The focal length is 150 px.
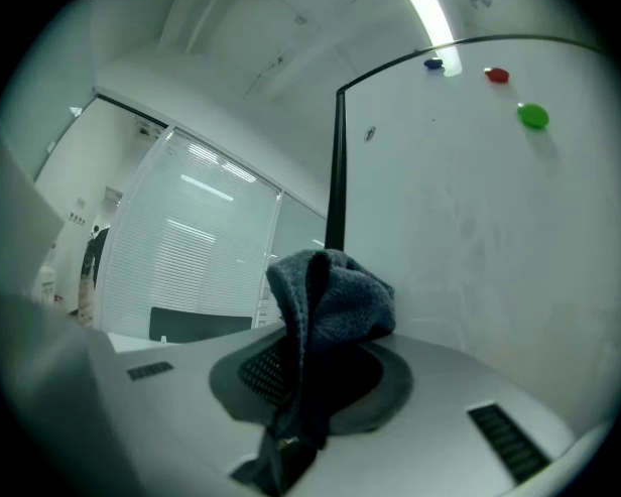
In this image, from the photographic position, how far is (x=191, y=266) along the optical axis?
3.342ft

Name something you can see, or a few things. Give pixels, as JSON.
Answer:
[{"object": "crumpled blue-grey terry cloth", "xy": [332, 301]}]

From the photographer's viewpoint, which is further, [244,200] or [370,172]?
[244,200]

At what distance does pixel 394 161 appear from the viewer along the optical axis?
12.2 cm

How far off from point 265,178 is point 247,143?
0.451 meters

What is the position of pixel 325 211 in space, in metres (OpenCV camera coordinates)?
(0.222, -0.567, 2.261)

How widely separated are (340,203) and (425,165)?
8.1 centimetres

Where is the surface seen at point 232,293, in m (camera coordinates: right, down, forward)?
(-0.693, 0.404, 1.242)

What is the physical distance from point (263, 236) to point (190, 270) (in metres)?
0.753

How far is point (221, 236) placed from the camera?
1.218 metres

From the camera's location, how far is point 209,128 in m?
1.084

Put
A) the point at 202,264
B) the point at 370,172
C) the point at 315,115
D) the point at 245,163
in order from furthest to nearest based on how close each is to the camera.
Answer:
1. the point at 315,115
2. the point at 245,163
3. the point at 202,264
4. the point at 370,172

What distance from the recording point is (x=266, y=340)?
0.244 feet

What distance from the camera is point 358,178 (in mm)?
137

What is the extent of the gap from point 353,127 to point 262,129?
6.473ft

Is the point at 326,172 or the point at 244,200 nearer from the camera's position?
the point at 244,200

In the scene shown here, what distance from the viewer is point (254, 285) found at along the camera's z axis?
4.618 feet

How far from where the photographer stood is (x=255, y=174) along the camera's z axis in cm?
146.7
